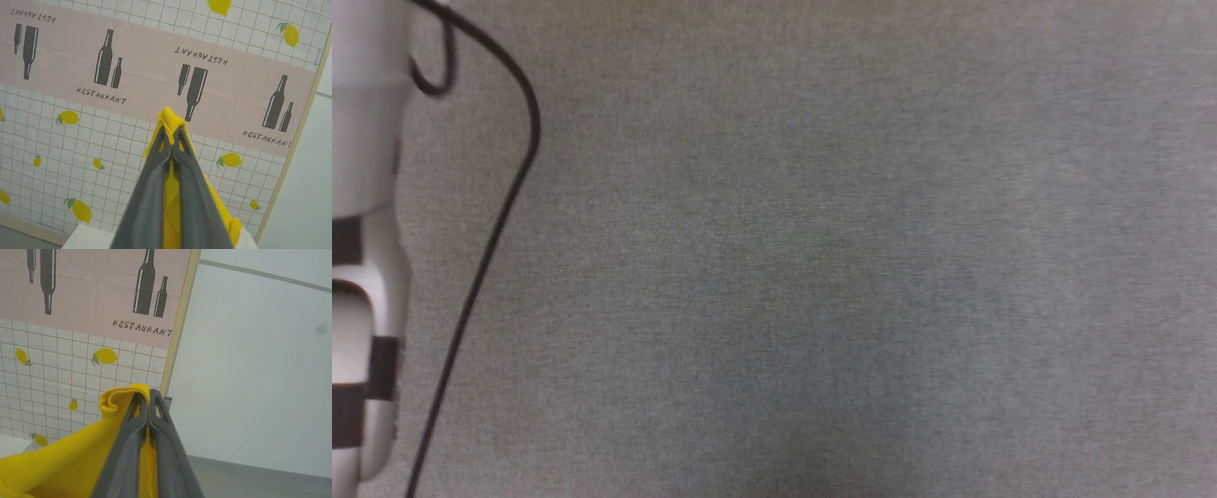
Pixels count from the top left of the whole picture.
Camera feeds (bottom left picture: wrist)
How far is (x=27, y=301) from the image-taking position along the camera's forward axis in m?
0.49

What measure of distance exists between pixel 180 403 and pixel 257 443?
1.359ft

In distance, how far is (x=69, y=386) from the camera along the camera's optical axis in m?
0.58

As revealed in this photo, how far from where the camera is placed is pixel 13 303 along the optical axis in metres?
0.49

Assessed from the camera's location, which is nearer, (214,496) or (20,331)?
(20,331)

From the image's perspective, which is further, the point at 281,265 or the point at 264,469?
the point at 264,469

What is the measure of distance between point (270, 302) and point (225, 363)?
0.845 ft

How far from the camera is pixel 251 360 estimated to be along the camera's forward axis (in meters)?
0.77

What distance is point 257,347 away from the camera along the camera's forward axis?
0.75 meters

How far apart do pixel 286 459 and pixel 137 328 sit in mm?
949

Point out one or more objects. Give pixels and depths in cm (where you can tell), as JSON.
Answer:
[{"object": "plain pale wall", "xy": [276, 373], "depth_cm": 78.7}, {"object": "garment", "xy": [51, 467]}]

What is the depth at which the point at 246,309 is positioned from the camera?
2.295ft

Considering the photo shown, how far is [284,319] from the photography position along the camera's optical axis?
0.71 metres

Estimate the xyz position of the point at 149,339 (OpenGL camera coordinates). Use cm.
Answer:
(-5.0, 10.0, -54.0)

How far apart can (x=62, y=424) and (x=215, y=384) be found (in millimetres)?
623

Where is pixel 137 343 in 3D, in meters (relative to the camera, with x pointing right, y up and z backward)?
(-0.087, 0.089, -0.542)

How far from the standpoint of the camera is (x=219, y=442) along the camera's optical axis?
0.90 metres

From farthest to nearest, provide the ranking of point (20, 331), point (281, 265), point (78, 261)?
1. point (281, 265)
2. point (20, 331)
3. point (78, 261)
